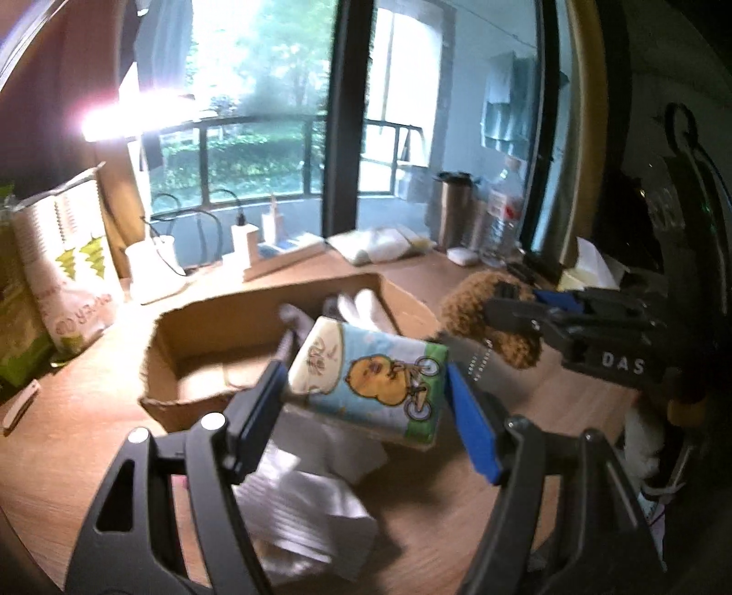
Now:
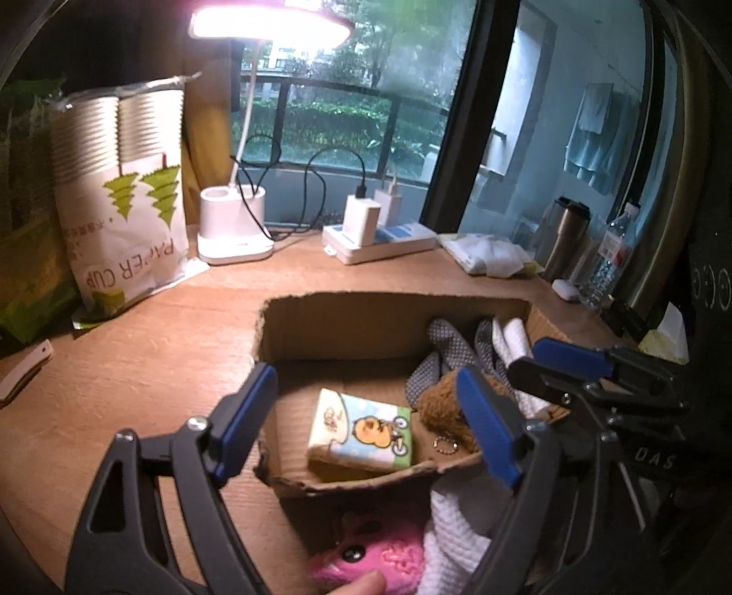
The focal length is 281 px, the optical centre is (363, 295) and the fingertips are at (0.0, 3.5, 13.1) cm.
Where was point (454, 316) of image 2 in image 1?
[303, 299]
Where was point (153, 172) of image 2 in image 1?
[86, 244]
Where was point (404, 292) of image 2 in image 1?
[252, 290]
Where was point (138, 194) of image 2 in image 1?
[79, 261]
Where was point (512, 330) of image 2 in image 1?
[361, 300]
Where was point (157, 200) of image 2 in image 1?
[93, 263]
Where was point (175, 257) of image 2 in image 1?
[114, 303]
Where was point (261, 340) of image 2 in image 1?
[155, 340]
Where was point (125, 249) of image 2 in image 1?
[77, 302]
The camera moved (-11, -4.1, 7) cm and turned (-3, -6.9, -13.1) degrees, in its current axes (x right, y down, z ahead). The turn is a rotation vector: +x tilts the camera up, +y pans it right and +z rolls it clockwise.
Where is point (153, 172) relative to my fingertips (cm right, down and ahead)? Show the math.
Match in image 1: (86, 244)
Lens distortion: too large to triangulate
Depth ≈ 18.4 cm
Right of the camera ≈ -19.1 cm
Down from the camera ≈ -11.2 cm
From the fingertips = (right, down, depth) - fingertips = (-19.1, -11.2, 18.4) - (0.0, 3.5, 13.1) = (-19.1, -14.7, 5.3) cm
Between the fingers? no
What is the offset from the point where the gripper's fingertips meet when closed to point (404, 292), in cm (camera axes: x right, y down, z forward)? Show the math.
Match in image 1: (252, 290)
Lens distortion: too large to triangulate
Depth ≈ 21.6 cm
Right of the camera = (x - centre x) × depth / focal length = (404 - 363) × 21.6 / 281 = 3.2 cm
Down from the camera = (y - centre y) × depth / focal length = (292 - 295) × 21.6 / 281 = -0.2 cm
From the fingertips = (right, down, depth) - fingertips = (3.2, -0.2, 21.6) - (0.0, 3.5, 13.1) = (3.2, -3.7, 8.5) cm
Between the fingers? no
